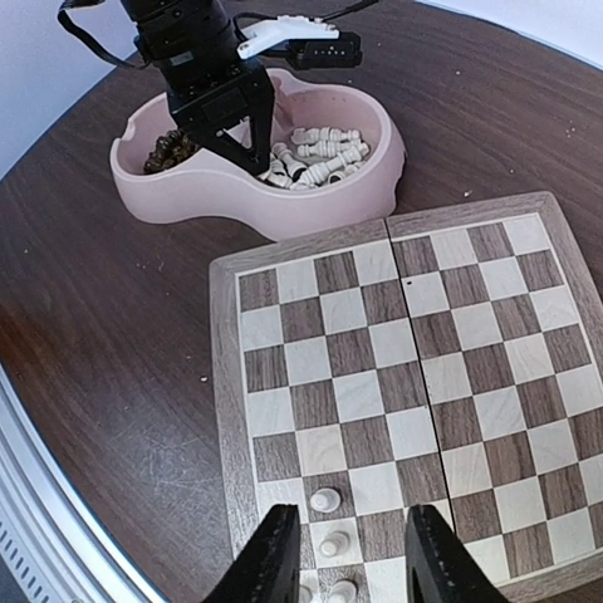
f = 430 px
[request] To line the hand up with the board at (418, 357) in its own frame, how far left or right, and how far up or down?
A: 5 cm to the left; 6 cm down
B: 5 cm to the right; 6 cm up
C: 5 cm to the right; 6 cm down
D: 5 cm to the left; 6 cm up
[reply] C
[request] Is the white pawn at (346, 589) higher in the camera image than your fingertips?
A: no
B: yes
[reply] A
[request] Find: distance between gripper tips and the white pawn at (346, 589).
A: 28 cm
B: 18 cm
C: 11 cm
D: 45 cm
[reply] B
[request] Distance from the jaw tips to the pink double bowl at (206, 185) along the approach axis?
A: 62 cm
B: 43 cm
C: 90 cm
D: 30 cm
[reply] D
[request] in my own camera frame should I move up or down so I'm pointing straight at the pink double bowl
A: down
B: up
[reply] B
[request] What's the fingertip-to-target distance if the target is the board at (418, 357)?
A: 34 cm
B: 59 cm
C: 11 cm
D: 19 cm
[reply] D
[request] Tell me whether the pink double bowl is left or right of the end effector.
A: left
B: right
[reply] A
